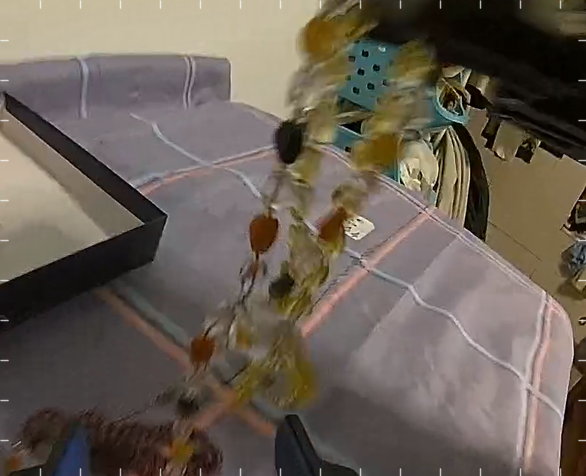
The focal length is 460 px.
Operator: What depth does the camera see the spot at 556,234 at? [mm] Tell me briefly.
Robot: Close to 1846 mm.
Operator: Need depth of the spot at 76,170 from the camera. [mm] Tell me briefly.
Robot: It's about 259 mm away.
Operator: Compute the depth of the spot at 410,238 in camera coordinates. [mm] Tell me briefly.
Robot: It's about 397 mm away.
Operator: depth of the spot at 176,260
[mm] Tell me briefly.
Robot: The depth is 254 mm.
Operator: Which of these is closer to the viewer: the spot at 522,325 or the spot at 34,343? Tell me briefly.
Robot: The spot at 34,343, I think.
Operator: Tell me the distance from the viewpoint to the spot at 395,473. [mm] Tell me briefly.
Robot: About 185 mm.
